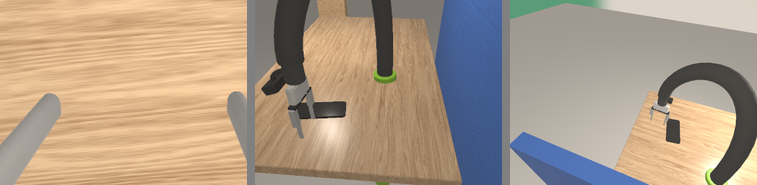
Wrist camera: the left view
From where the picture was taken, the spot at pixel 86,139 is about 6.7 inches away.
The spot at pixel 35,162 and the spot at pixel 196,84 differ in depth, and the closer of them is the spot at pixel 196,84.
The distance from the camera to the spot at pixel 157,20 is 5.5 inches.
Relative to the camera, the spot at pixel 147,153 sits at a depth of 6.6 inches.
